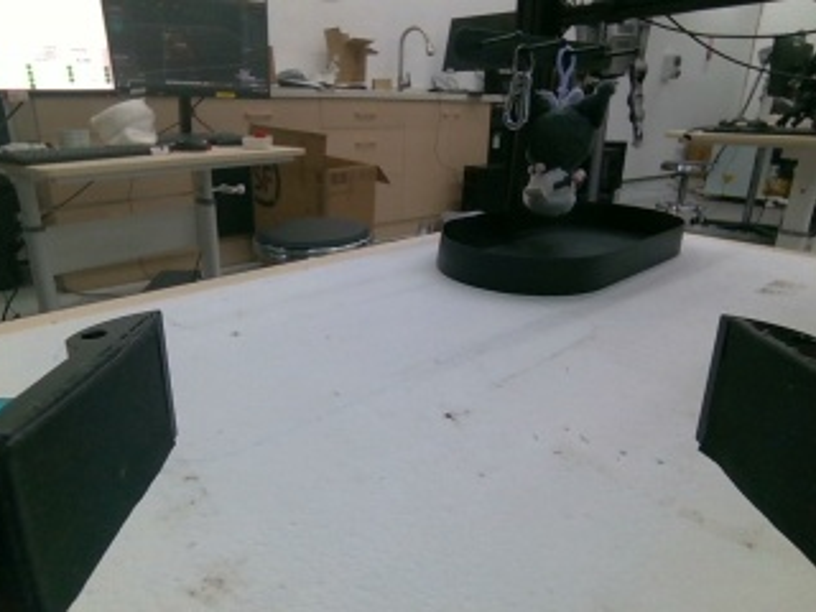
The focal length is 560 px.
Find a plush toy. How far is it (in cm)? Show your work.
Position in the image: (562, 128)
Opposite edges: (527, 131), (589, 153)
Size in the image = √((589 - 527)² + (153 - 131)²) = 66 px
Real size ≈ 6.3 cm
Depth = focal length × real size / size in the image = 560 × 6.3 / 66 = 53.5 cm
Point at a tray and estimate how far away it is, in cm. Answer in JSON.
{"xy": [577, 263], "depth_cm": 41.5}
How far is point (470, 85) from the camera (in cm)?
354.7
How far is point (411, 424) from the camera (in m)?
0.251
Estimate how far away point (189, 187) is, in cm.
216.0
